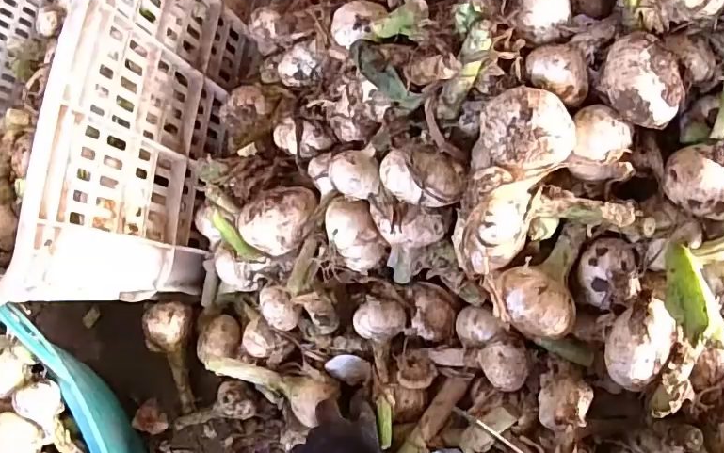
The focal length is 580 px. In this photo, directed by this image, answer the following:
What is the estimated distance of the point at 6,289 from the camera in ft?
1.110

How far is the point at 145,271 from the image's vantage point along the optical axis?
0.497 metres

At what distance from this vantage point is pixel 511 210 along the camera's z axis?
331mm

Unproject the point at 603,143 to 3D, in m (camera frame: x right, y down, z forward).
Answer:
(0.146, -0.057, 0.335)

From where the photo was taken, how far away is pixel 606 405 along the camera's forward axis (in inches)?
17.43

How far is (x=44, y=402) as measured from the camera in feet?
1.449

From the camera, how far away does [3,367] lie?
1.501 ft

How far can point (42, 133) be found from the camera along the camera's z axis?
0.346 meters

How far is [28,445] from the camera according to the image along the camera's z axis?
441mm

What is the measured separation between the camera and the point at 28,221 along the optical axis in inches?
13.41
